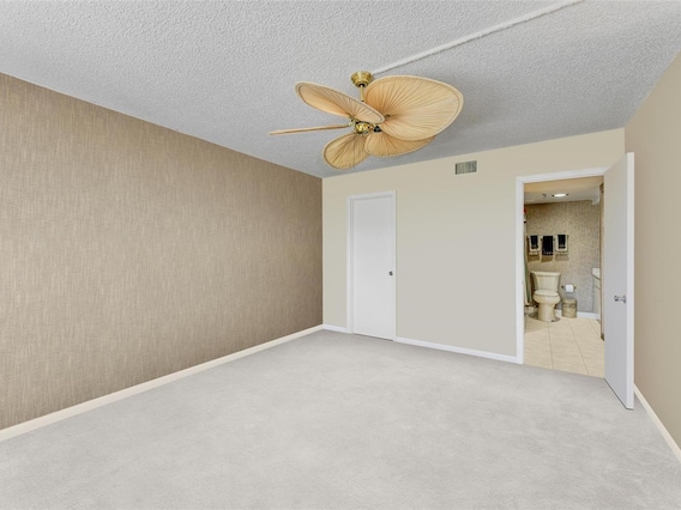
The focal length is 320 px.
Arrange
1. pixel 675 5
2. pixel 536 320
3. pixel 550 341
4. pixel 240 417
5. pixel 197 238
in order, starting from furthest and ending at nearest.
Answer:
pixel 536 320, pixel 550 341, pixel 197 238, pixel 240 417, pixel 675 5

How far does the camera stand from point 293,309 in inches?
184

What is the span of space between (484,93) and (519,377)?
2.65 meters

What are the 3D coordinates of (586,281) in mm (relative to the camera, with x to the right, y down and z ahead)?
(4737, 521, 5981)

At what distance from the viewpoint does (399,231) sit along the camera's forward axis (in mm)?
4396

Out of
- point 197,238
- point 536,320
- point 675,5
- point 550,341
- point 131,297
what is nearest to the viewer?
point 675,5

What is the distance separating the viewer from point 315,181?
16.6 ft

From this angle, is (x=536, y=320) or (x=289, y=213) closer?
(x=289, y=213)

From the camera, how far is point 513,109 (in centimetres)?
265

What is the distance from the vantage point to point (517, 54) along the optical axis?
1925 mm

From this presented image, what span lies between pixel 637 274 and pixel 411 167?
2.64m

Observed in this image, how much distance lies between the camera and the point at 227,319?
375cm

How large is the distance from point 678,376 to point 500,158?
8.35 feet

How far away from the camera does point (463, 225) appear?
3.86 m

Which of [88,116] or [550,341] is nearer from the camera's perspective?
[88,116]

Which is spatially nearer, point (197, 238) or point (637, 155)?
point (637, 155)

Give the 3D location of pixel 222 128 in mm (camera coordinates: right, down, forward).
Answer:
(-1165, -1248, 3159)

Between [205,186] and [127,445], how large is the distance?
246cm

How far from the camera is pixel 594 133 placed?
3147 mm

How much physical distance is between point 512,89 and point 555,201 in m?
4.95

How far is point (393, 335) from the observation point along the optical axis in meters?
4.47

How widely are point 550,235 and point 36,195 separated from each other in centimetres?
762

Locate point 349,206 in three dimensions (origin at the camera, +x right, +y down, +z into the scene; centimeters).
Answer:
(14, -76, 495)
